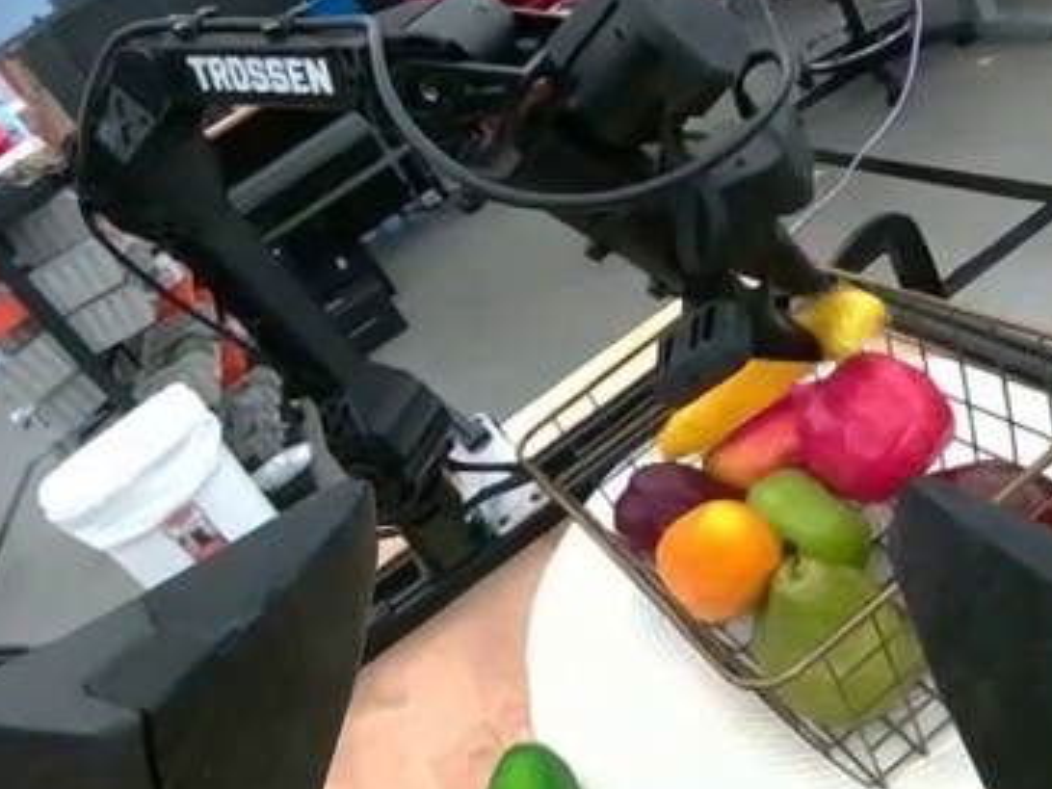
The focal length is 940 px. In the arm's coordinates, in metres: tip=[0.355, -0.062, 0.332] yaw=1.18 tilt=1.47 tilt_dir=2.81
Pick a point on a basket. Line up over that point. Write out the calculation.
Basket: pixel (900, 721)
Spot straight below the gripper: below the picture
Gap right in the picture ≈ -0.007 m
Gap up in the picture ≈ 0.225 m
Picture right, in the arm's axes = (cos(yaw), sin(yaw)) = (cos(1.18), sin(1.18)) = (0.381, 0.925)
Picture up, in the arm's axes = (-sin(yaw), cos(yaw)) = (-0.925, 0.381)
Move = gap right × picture right + gap up × picture up = -0.007 × (0.381, 0.925) + 0.225 × (-0.925, 0.381) = (-0.211, 0.079) m
New position = tip + move = (0.355, -0.062) + (-0.211, 0.079) = (0.144, 0.017) m
Length of the move = √((-0.211)² + 0.079²) = 0.225 m
Lined up to begin with (within 0.02 m)? 0.225 ≥ 0.02, so no
